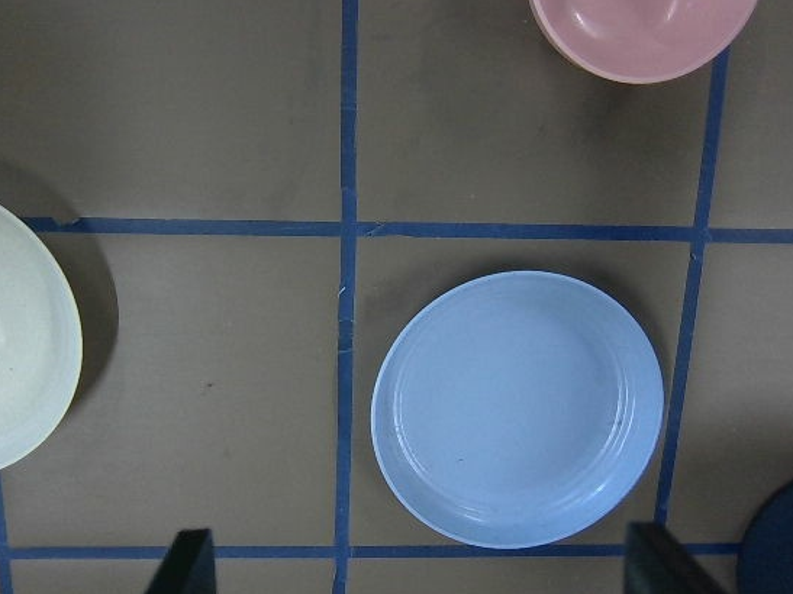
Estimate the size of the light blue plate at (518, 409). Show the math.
Actual span ~ 20.0 cm
Edge pixels: (370, 410), (663, 410)
Apparent span = 663 - 370 = 293 px
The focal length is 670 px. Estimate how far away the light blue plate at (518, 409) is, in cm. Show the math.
Distance = focal length * actual span / apparent span = 670 * 20.0 / 293 = 45.7 cm
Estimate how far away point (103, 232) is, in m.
0.441
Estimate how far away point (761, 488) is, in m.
0.504
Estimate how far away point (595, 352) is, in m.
0.470
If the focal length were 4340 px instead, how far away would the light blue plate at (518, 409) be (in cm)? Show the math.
Distance = focal length * actual span / apparent span = 4340 * 20.0 / 293 = 296.2 cm
